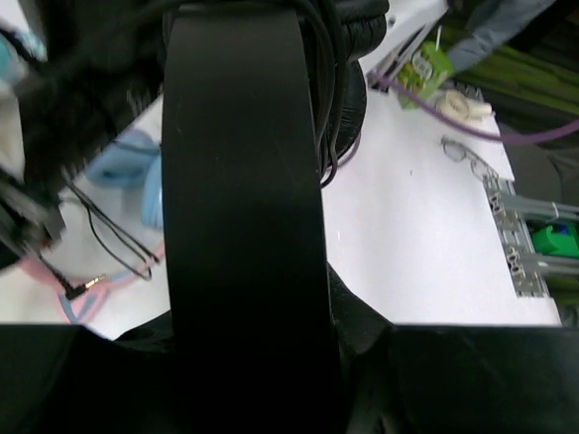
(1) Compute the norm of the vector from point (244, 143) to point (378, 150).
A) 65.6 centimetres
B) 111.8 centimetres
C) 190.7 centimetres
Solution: A
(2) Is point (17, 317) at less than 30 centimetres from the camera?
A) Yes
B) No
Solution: B
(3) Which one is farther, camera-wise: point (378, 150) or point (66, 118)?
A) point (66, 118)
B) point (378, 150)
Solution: B
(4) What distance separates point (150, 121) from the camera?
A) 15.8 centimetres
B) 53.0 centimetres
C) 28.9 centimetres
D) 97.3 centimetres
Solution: B
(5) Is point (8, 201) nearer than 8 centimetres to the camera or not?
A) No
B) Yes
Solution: A
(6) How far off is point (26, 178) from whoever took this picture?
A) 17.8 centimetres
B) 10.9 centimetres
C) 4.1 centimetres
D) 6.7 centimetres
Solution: A
